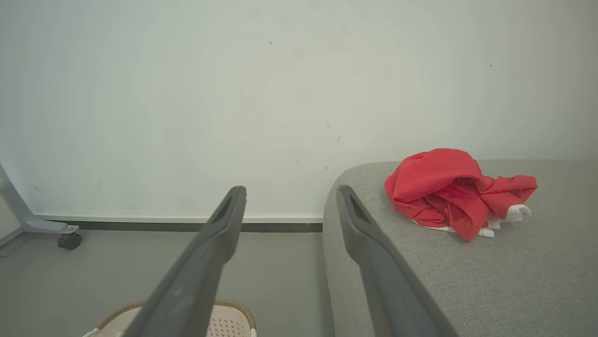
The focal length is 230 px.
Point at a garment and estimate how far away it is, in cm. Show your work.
Pixel: (448, 189)
Edges: (447, 231), (471, 157)
Size in pixels = √((471 − 447)² + (231 − 157)²) = 78 px
Actual size ≈ 10.9 cm
Depth = focal length × actual size / size in pixels = 230 × 10.9 / 78 = 32.1 cm
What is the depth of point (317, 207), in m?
0.770
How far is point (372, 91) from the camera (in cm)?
59.2
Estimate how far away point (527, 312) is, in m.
0.204
